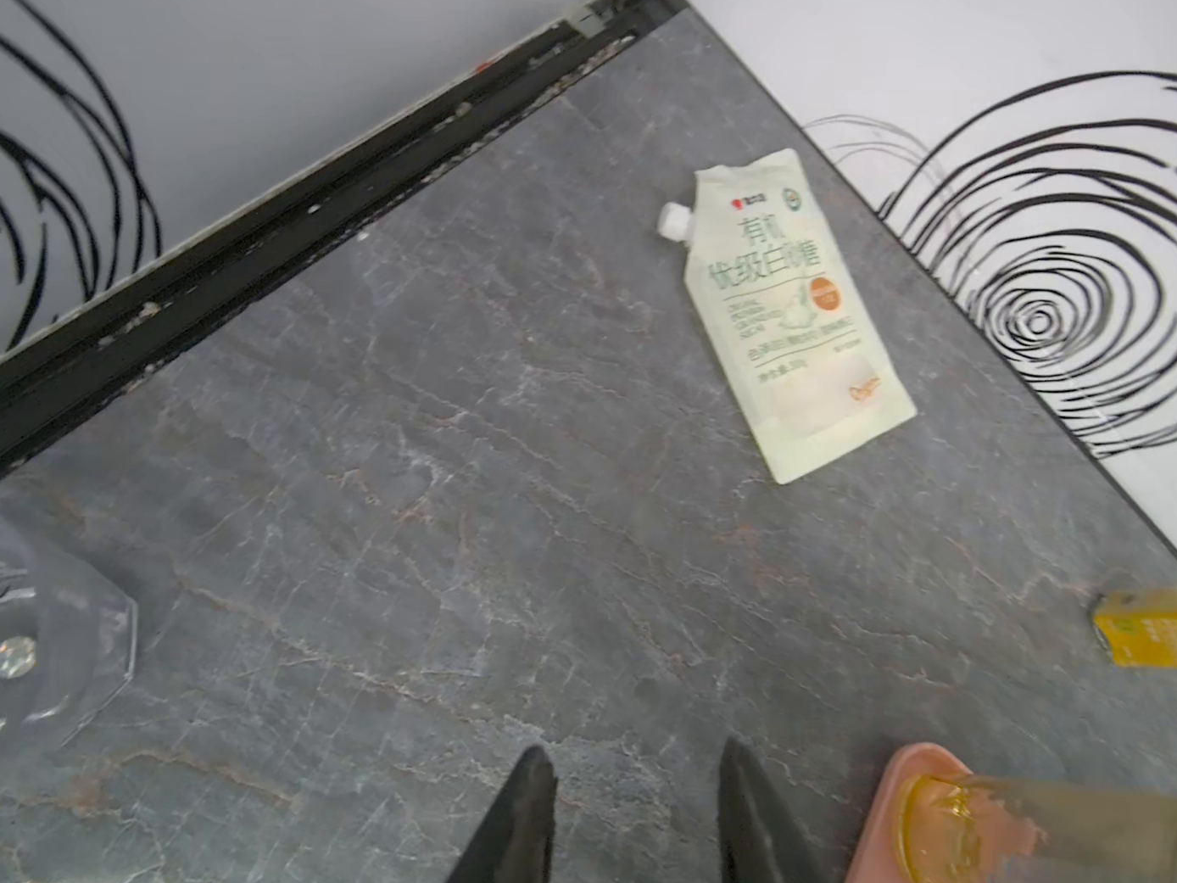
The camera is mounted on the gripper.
> If this photo were printed on thin paper and viewed from the printed side, on which side would the pale pouch be: right or left?
Right.
> Suppose the planner flips the frame vertically. Which side, right or left, holds the pale pouch?
Right.
